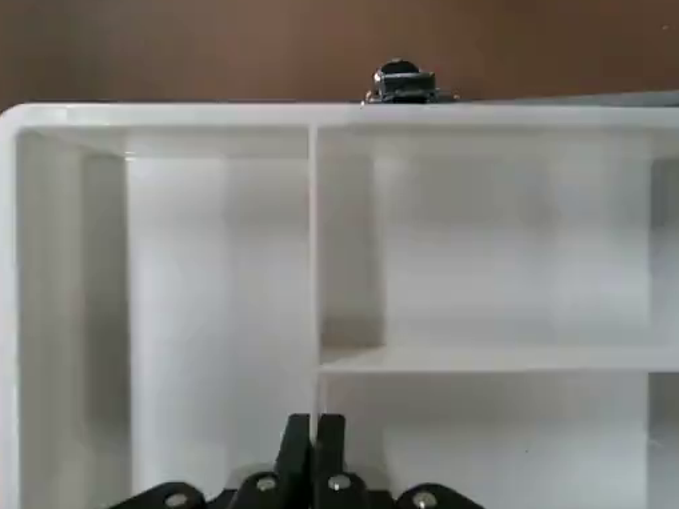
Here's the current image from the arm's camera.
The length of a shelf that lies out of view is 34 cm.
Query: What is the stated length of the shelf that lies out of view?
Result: The stated length of the shelf is 34 cm.
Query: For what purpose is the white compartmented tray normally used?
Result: Sorting and storing items
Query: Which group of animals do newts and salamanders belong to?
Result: Amphibians
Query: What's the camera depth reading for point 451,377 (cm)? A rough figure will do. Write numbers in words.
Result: Eighteen centimetres
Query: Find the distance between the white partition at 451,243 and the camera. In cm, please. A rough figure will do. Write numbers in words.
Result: Eighteen centimetres
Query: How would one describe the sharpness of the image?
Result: Somewhat soft and grainy
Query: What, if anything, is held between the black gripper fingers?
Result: No object is visibly held between the gripper fingers.
